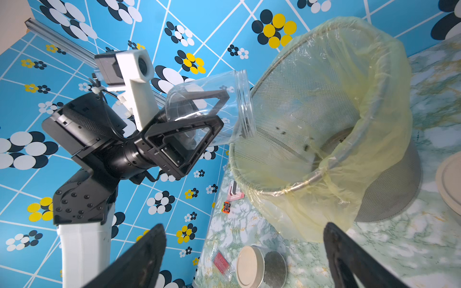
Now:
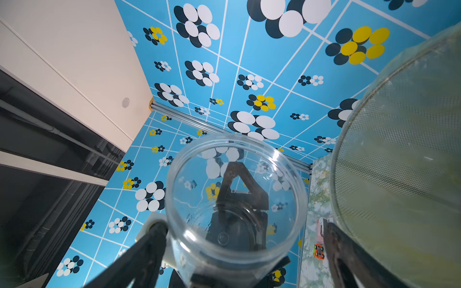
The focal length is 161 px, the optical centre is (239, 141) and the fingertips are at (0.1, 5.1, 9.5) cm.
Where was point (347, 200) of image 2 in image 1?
[242, 148]
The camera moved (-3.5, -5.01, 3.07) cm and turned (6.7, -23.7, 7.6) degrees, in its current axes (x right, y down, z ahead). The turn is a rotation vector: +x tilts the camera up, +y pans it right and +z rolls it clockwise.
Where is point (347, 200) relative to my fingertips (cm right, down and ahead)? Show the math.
Same point in image 1: (242, 148)
Lens distortion: small, but non-square pixels can throw off triangulation
Estimated depth ≈ 26.8 cm
Right of the camera ≈ 18.0 cm
Down from the camera ≈ 9.2 cm
Offset = (right, down, depth) - fingertips = (18.0, 9.2, 26.8) - (0.1, 5.1, 9.5) = (17.9, 4.1, 17.3) cm
Between the fingers? no
